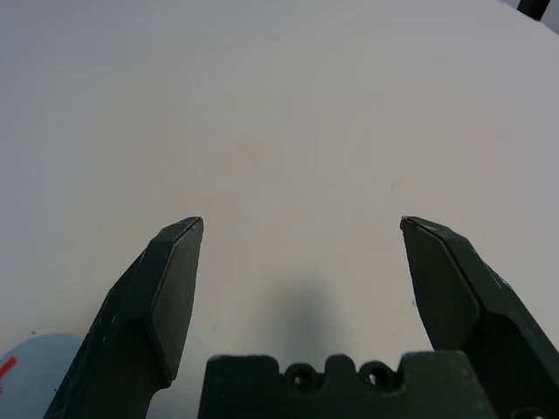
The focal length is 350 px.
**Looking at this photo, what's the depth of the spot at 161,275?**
~88 mm

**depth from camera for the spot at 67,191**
~229 mm

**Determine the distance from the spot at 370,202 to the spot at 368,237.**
~27 mm

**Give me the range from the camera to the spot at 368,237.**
~190 mm

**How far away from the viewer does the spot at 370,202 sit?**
~207 mm

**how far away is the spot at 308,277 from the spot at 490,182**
~132 mm

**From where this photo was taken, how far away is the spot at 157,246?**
~98 mm

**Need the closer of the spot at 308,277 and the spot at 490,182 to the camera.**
The spot at 308,277

